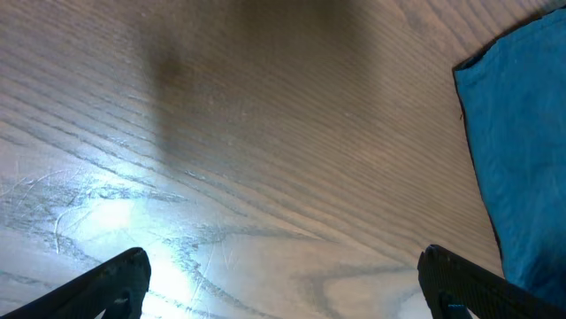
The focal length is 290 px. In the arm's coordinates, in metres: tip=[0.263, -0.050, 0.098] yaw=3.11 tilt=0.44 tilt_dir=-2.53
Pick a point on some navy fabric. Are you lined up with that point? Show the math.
Navy fabric: at (511, 80)
Where the gripper would land: (226, 178)
Error right in the picture ≈ 0.264 m
Error up in the picture ≈ 0.075 m
Picture right, in the arm's axes = (cos(yaw), sin(yaw)) = (cos(3.11), sin(3.11)) = (-1.000, 0.032)
Picture up, in the arm's axes = (-sin(yaw), cos(yaw)) = (-0.032, -1.000)
Move = error right × picture right + error up × picture up = 0.264 × (-1.000, 0.032) + 0.075 × (-0.032, -1.000) = (-0.266, -0.067) m
Target = tip + move = (0.263, -0.050) + (-0.266, -0.067) = (-0.003, -0.117) m
Distance to move = √((-0.266)² + (-0.067)²) = 0.274 m
Lined up (within 0.02 m)? 0.274 ≥ 0.02, so no
